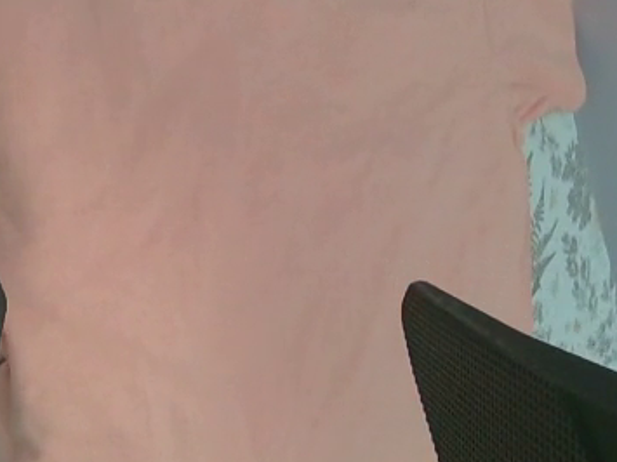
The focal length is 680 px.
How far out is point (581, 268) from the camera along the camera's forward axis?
643 millimetres

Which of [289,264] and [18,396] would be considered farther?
[289,264]

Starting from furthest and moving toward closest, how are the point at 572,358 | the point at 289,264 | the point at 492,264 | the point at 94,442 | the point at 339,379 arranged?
the point at 492,264, the point at 339,379, the point at 289,264, the point at 94,442, the point at 572,358

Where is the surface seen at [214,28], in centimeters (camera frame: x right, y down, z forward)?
(-4.8, -10.4, 34.5)

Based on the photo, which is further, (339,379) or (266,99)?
(339,379)

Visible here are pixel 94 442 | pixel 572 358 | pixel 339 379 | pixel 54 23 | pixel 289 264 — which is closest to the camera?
pixel 572 358

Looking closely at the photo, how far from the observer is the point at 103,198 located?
313 mm

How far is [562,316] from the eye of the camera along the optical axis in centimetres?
63.0

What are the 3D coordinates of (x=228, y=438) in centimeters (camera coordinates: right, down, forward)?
(-4.6, 11.7, 38.6)

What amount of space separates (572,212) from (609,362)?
17.5cm

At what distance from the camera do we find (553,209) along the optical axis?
60.0 centimetres

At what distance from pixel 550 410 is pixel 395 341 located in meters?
0.389

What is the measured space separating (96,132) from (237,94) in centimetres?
8.5

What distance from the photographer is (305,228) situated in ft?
1.332

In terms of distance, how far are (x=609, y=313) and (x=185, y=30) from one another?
52.6cm

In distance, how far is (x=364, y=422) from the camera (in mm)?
465

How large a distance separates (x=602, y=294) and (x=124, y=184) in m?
0.512

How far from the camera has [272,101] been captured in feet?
1.237

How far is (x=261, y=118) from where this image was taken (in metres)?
0.374

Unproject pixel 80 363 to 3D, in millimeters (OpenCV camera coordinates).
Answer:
(-109, 64, 316)

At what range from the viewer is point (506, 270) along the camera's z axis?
0.559 meters

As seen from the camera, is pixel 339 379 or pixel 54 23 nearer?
pixel 54 23

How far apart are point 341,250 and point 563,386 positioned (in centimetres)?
33.6
